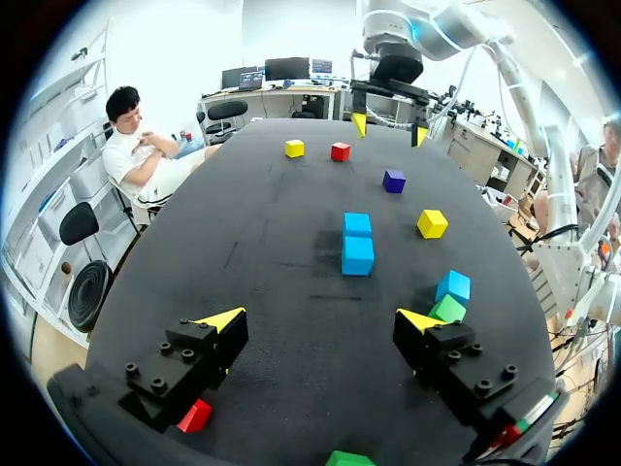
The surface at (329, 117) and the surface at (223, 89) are 68.1 inches apart.
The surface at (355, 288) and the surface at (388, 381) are 4.1 inches apart.
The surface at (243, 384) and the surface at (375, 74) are 16.8 inches apart.
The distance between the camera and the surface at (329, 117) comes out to 84.0 inches.
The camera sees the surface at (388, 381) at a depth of 5.6 inches.
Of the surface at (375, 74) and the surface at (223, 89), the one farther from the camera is the surface at (223, 89).
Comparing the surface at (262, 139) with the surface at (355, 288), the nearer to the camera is the surface at (355, 288).
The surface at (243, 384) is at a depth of 5.3 inches.
